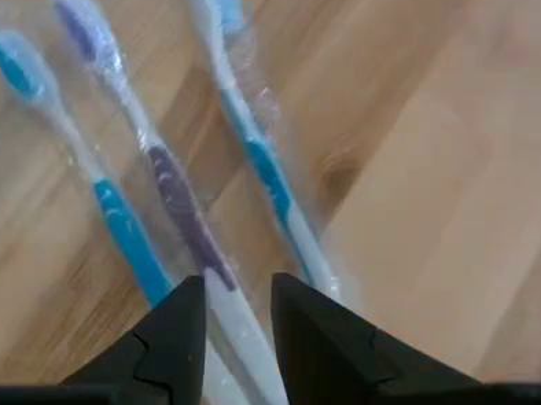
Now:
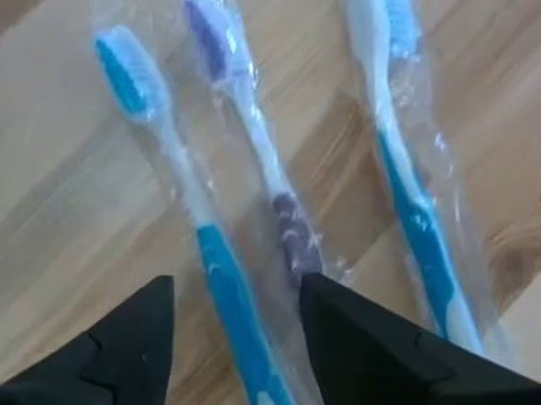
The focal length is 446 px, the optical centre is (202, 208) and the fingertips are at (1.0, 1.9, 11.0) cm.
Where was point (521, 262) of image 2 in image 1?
[338, 180]
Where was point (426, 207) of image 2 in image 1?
[266, 149]
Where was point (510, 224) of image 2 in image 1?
[331, 151]
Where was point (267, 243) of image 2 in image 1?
[149, 188]
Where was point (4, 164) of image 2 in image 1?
out of view
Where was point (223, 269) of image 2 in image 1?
[119, 213]
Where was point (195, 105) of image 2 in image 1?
[76, 86]
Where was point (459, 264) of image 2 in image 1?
[295, 188]
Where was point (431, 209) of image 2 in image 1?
[270, 150]
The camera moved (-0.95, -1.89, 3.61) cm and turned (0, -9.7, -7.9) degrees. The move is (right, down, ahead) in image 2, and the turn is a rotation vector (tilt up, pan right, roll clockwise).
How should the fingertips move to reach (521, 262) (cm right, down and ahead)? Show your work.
Same point in image 1: (338, 180)
Lens distortion: small
Corrected for the turn = (338, 180) rotated by (0, 9.7, 7.9) degrees = (429, 204)
Disparity in x = 429 - 521 = -92 px
Pixels from centre = 429 - 202 = 227 px
Depth = (focal length * move right - pixels from centre * move ahead) / disparity = (446 * (-0.95) - 227 * 3.61) / (-92) = (-423.7 - 819.47) / (-92) = -1243.17 / (-92) = 13.5 cm
Right of the camera ~ 9.8 cm
Down from the camera ~ 1.7 cm
From the fingertips = (right, down, depth) - fingertips = (9.8, 1.7, 13.5) - (1.0, 1.9, 11.0) = (8.8, -0.2, 2.5) cm
Is that point where the fingertips would close? no
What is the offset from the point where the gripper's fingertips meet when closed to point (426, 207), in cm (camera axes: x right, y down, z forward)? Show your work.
Same point in image 1: (266, 149)
Lens distortion: small
Corrected for the turn = (266, 149) rotated by (0, 9.7, 7.9) degrees = (354, 162)
Disparity in x = 354 - 426 = -72 px
Pixels from centre = 354 - 202 = 152 px
Depth = (focal length * move right - pixels from centre * move ahead) / disparity = (446 * (-0.95) - 152 * 3.61) / (-72) = (-423.7 - 548.72) / (-72) = -972.42 / (-72) = 13.5 cm
Right of the camera = (x - centre x) * depth / focal length = (426 - 202) * 13.5 / 446 = 6.8 cm
Down from the camera = (y - centre y) * depth / focal length = (207 - 208) * 13.5 / 446 = 0.0 cm
From the fingertips = (right, down, depth) - fingertips = (6.8, 0.0, 13.5) - (1.0, 1.9, 11.0) = (5.8, -1.9, 2.5) cm
Is that point where the fingertips would close? no
